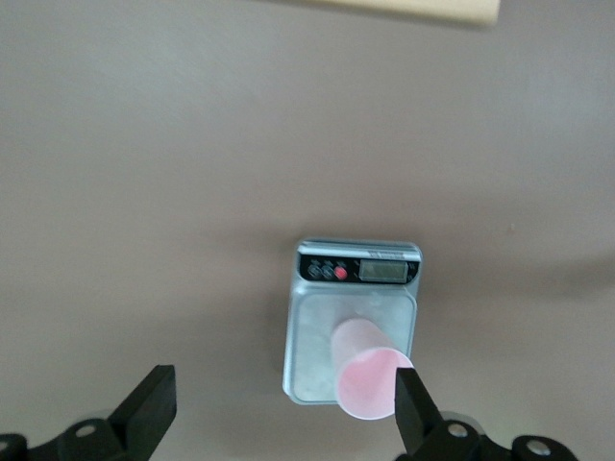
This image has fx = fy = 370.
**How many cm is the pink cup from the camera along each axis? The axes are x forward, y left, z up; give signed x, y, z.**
35.1, -5.3, -15.7

